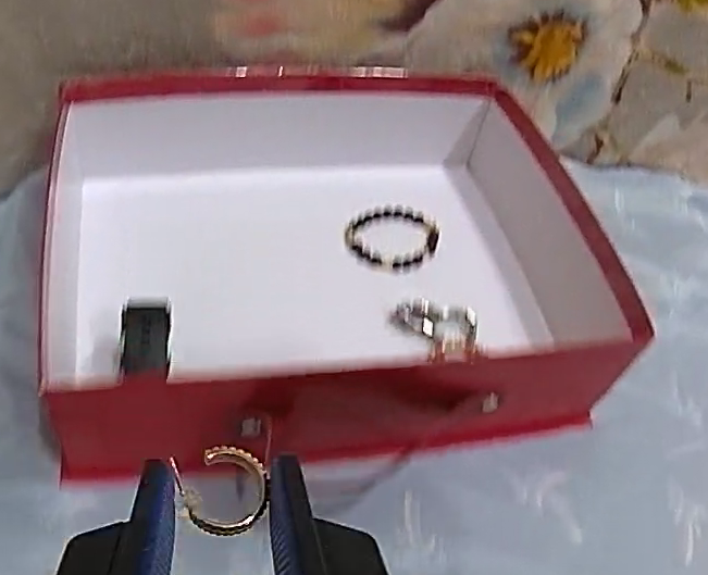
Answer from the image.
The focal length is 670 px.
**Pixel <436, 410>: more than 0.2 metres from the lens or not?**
Yes.

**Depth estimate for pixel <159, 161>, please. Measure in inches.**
The distance between the lens and pixel <159, 161> is 19 inches.

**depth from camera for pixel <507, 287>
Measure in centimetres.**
Pixel <507, 287> sits 48 centimetres from the camera.

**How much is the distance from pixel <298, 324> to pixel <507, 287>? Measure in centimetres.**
The distance separating pixel <298, 324> and pixel <507, 287> is roughly 16 centimetres.

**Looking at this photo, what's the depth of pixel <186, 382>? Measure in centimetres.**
The distance from the camera to pixel <186, 382> is 28 centimetres.

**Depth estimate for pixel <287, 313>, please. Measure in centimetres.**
The distance between the lens and pixel <287, 313> is 43 centimetres.

